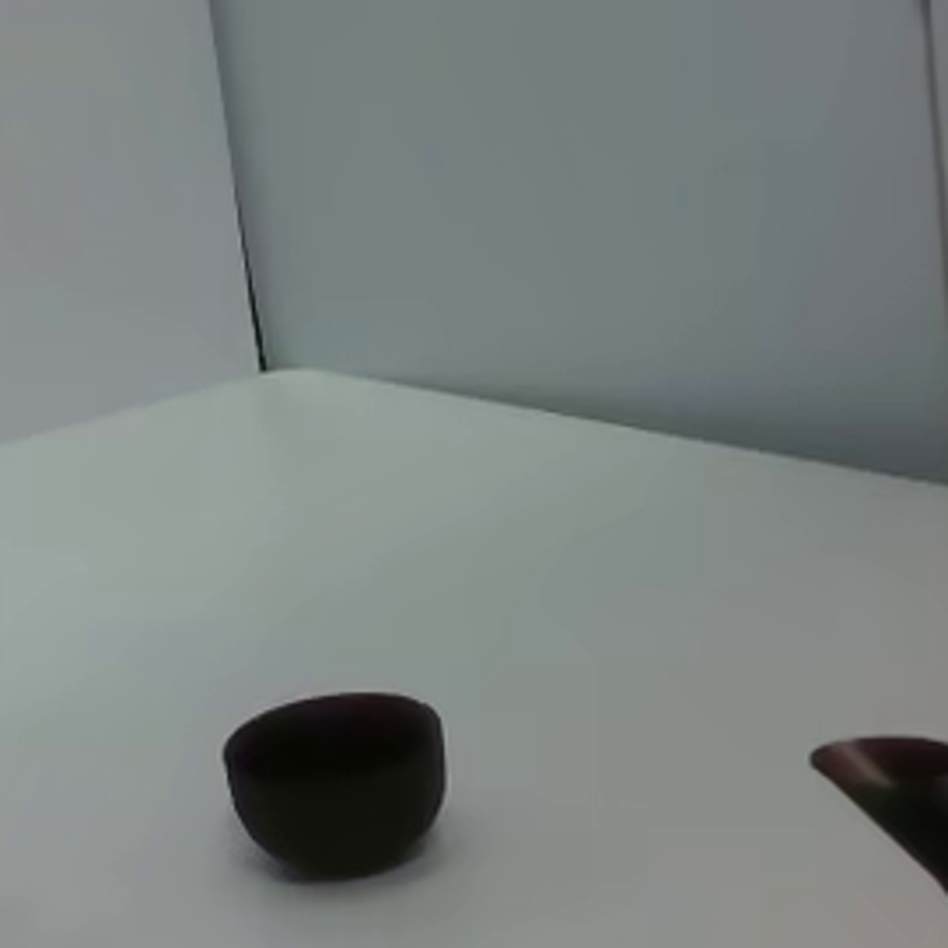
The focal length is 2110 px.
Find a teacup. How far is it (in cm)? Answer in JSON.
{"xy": [337, 781], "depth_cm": 46.1}
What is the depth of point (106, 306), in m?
0.97
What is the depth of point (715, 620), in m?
0.60
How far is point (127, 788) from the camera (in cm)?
54.5
